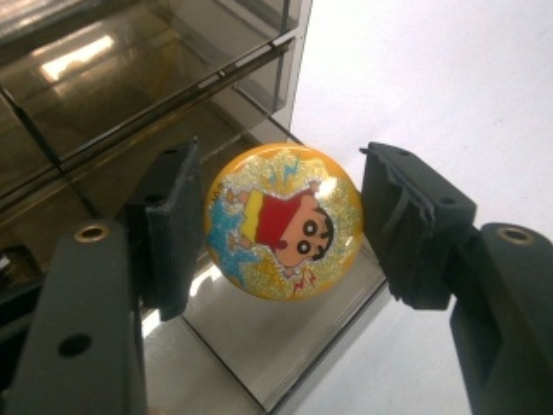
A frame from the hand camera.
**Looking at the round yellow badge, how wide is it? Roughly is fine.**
2 inches

